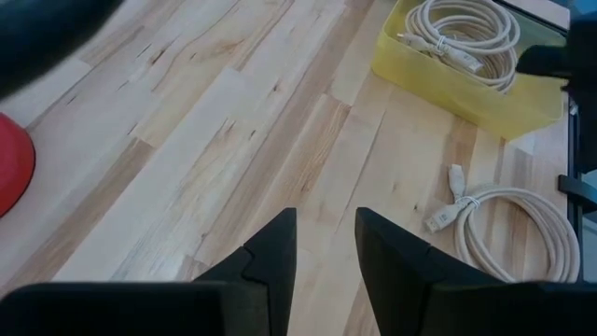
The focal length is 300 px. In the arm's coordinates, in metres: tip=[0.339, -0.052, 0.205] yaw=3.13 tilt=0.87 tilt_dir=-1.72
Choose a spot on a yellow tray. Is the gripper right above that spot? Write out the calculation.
Yellow tray: pixel (513, 113)
Where the gripper would land: (278, 296)
Offset right in the image ≈ 0.300 m
Offset up in the image ≈ 0.223 m
Image right, in the arm's axes = (cos(yaw), sin(yaw)) = (cos(3.13), sin(3.13)) = (-1.000, 0.012)
Image up, in the arm's axes = (-sin(yaw), cos(yaw)) = (-0.012, -1.000)
Move = offset right × image right + offset up × image up = 0.300 × (-1.000, 0.012) + 0.223 × (-0.012, -1.000) = (-0.303, -0.219) m
New position = tip + move = (0.339, -0.052) + (-0.303, -0.219) = (0.036, -0.271) m
Distance to move = √((-0.303)² + (-0.219)²) = 0.374 m
Lined up (within 0.02 m)? 0.374 ≥ 0.02, so no
